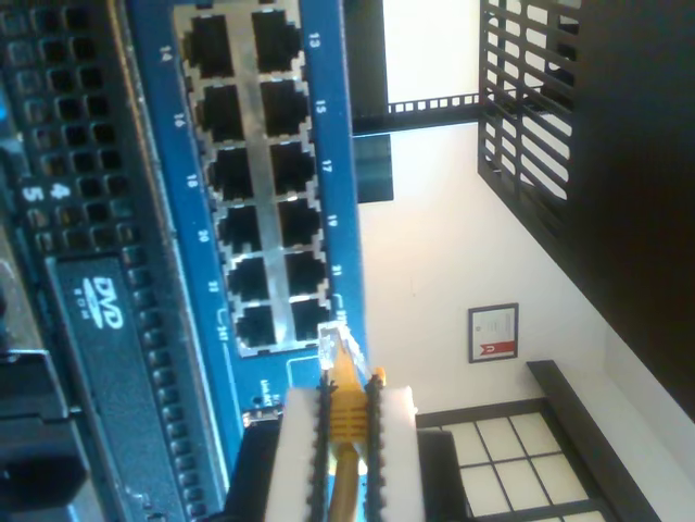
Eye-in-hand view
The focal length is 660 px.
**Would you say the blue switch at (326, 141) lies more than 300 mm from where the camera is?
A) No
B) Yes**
A) No

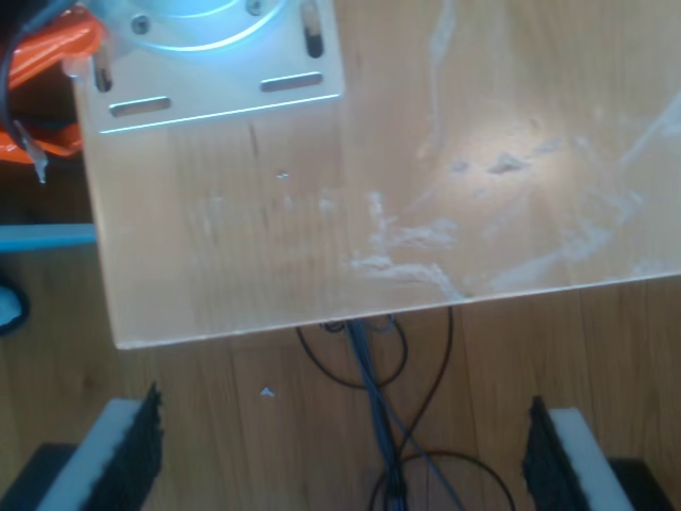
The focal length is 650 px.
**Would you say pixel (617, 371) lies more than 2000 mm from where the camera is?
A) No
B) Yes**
A) No

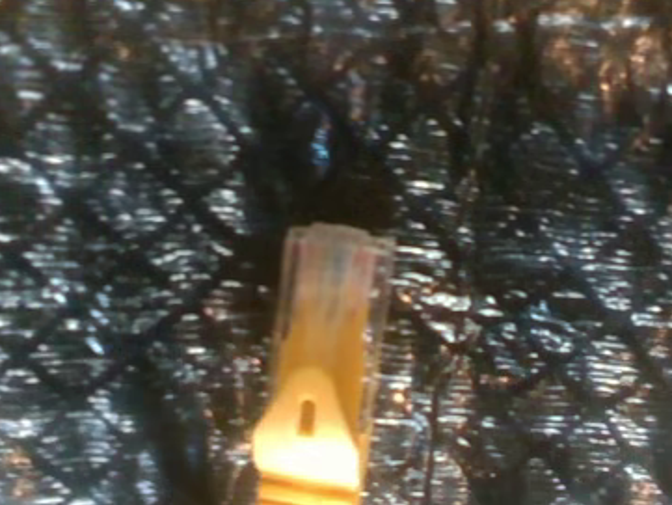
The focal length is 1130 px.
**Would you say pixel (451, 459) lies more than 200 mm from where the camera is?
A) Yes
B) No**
B) No

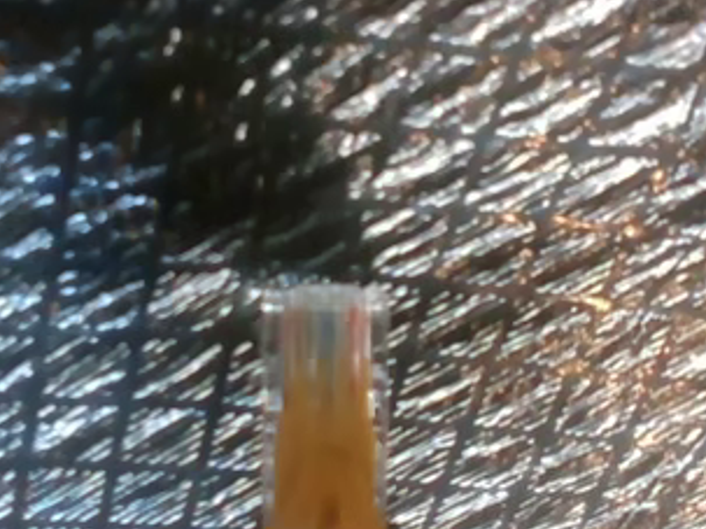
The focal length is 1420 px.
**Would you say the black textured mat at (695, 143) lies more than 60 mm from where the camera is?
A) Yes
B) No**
A) Yes

